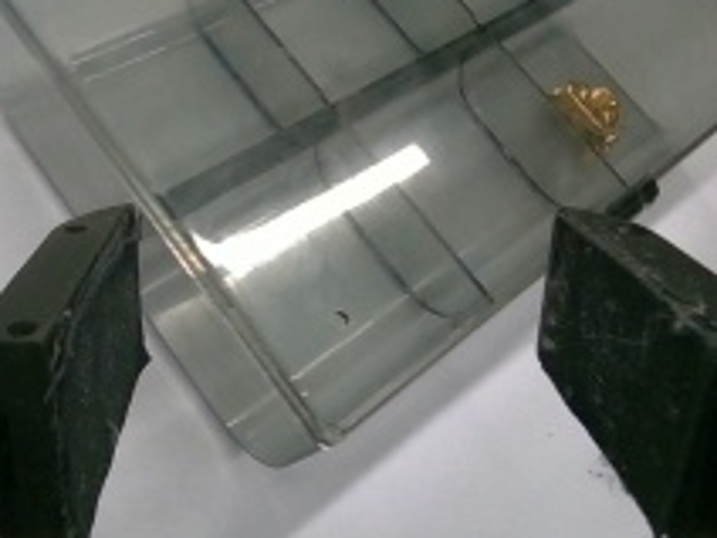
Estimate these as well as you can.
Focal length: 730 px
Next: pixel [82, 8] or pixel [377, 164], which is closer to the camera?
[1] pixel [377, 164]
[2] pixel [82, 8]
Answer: 2
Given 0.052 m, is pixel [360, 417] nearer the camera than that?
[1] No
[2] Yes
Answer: 1
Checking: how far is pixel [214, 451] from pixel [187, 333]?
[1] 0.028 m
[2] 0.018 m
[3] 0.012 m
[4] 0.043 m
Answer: 1
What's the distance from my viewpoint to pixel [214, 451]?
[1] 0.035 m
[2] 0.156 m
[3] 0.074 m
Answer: 2
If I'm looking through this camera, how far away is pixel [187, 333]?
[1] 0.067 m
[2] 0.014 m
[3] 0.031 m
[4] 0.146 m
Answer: 4
